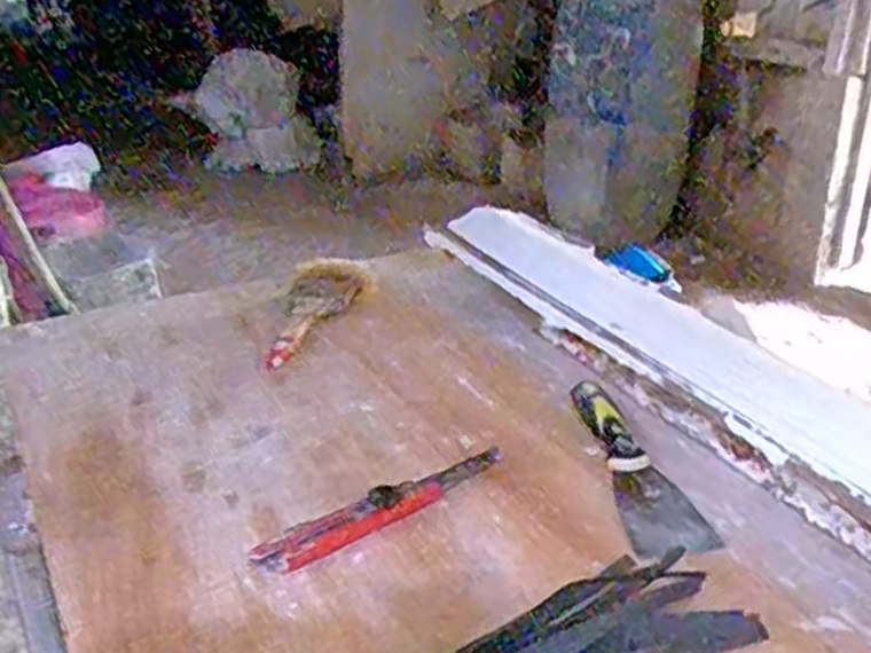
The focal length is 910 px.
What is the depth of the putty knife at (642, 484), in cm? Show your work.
Opposite edges: (573, 385), (702, 551)
Physical size across the line of sight ≈ 15.3 cm
Size in the image = sqrt((702 - 573)^2 + (551 - 385)^2) = 210 px
Depth = focal length * physical size / size in the image = 910 * 15.3 / 210 = 66.3 cm
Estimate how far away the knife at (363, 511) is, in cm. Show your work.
Opposite edges: (257, 566), (498, 450)
Physical size across the line of sight ≈ 18.2 cm
Size in the image = sqrt((498 - 257)^2 + (566 - 450)^2) = 267 px
Depth = focal length * physical size / size in the image = 910 * 18.2 / 267 = 62.0 cm
